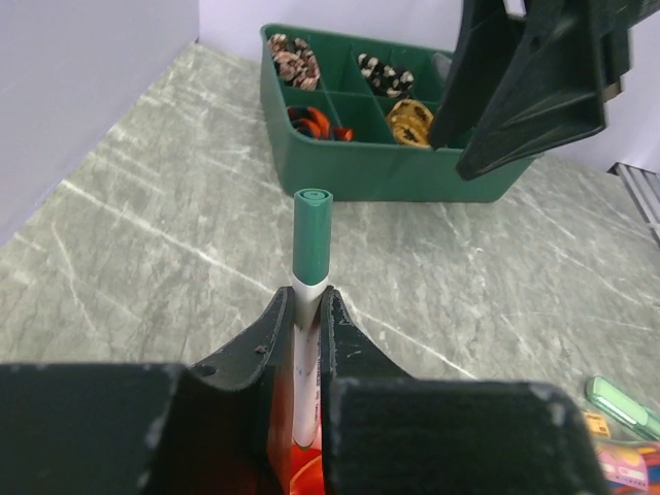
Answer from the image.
In this picture, how far from the camera is the point at <66, 288>? Give it in cm. Answer in a sentence. Answer: The point at <66, 288> sits 30.6 centimetres from the camera.
What's the depth of the point at <275, 182> in this frame? Give it in cm. Answer in a sentence. Answer: From where the picture was taken, the point at <275, 182> is about 43.8 centimetres away.
From where the camera sits, does the point at <498, 207> lie nearer than the point at <438, 421>? Answer: no
which is deeper the point at <230, 91> or the point at <23, 458>
Answer in a sentence. Answer: Of the point at <230, 91> and the point at <23, 458>, the more distant from the viewpoint is the point at <230, 91>.
i need the depth for the point at <156, 221>
Give it in cm. Answer in a sentence. Answer: The photo places the point at <156, 221> at a depth of 36.7 centimetres.
Find the distance between the point at <275, 182> and the point at <498, 207>. Give it in cm. Answer in a sentence. Answer: The estimated distance from the point at <498, 207> to the point at <275, 182> is 28.3 centimetres.
Let me check the distance from the point at <438, 421> to the point at <230, 91>. Give it in cm. Answer in a sentence. Answer: Between the point at <438, 421> and the point at <230, 91>, the distance is 56.1 centimetres.
